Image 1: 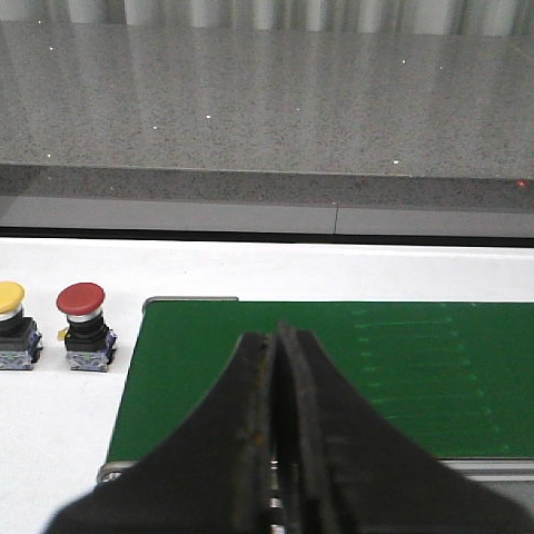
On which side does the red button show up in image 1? left
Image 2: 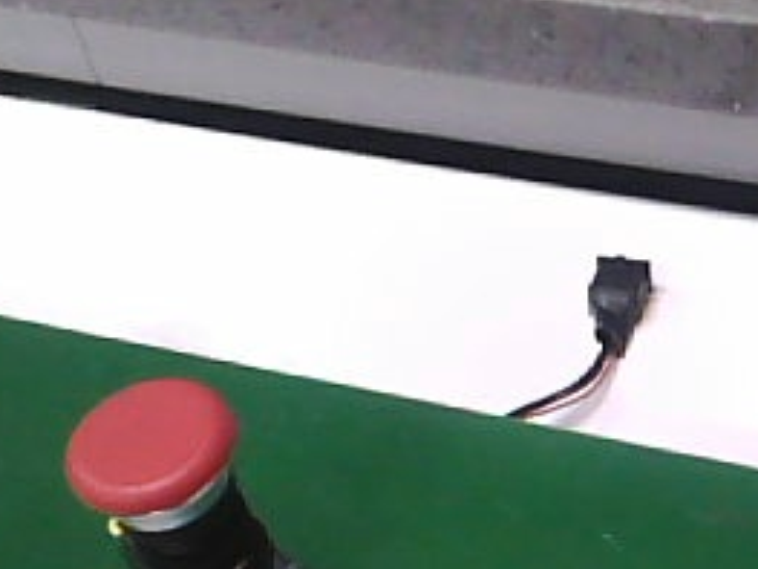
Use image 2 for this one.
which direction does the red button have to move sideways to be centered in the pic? right
